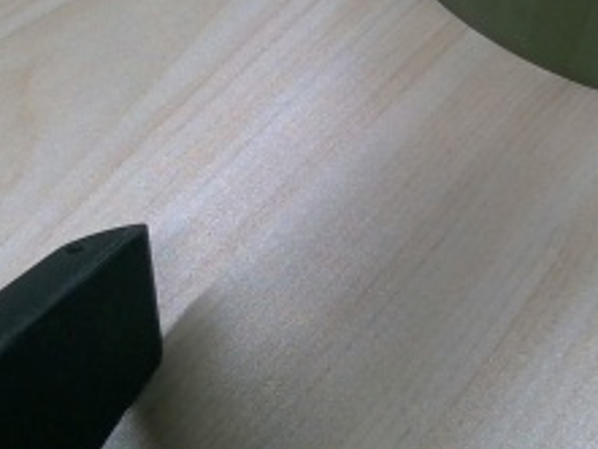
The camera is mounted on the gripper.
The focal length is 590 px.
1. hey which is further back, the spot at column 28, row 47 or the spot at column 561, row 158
spot at column 28, row 47
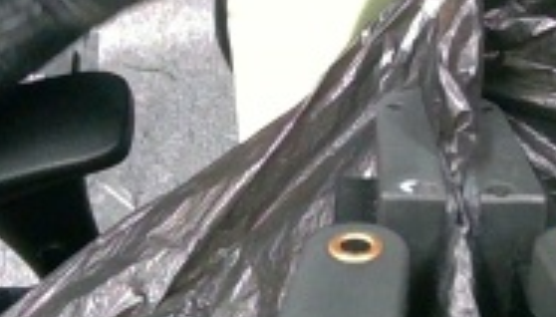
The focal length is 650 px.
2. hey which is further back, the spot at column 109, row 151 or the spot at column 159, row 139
spot at column 159, row 139
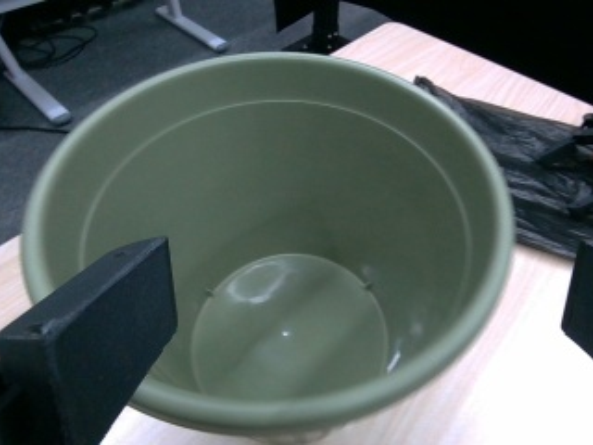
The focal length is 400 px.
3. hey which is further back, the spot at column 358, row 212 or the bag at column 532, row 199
bag at column 532, row 199
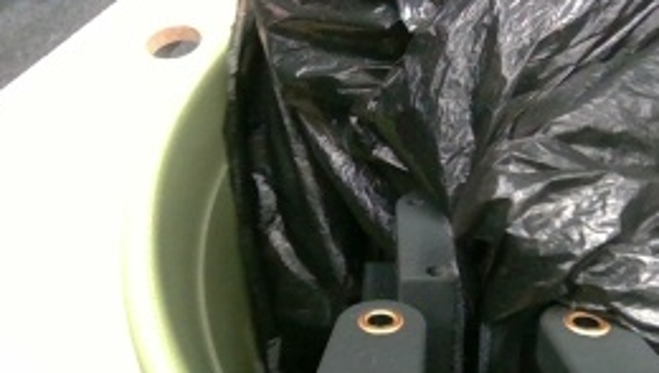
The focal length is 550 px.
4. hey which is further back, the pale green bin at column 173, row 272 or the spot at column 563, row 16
pale green bin at column 173, row 272
